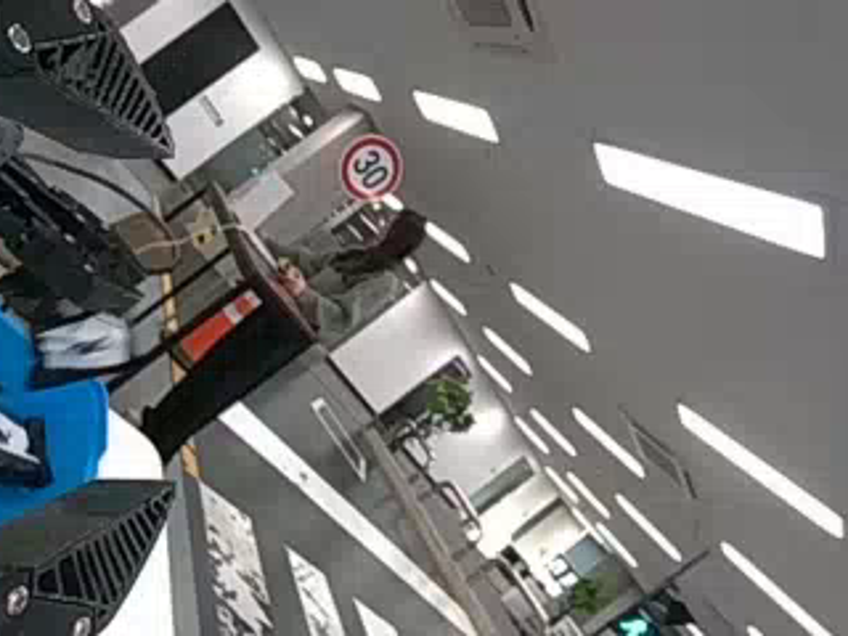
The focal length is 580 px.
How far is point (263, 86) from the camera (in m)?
7.273
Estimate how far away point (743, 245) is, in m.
2.654
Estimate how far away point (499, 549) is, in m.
7.316
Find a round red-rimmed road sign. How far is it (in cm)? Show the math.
Pixel: (372, 168)
Opposite edges: (371, 136), (371, 200)
Size in the image = 200 - 136 = 64 px
True size ≈ 44.4 cm
Distance = focal length * true size / size in the image = 580 * 44.4 / 64 = 402.4 cm
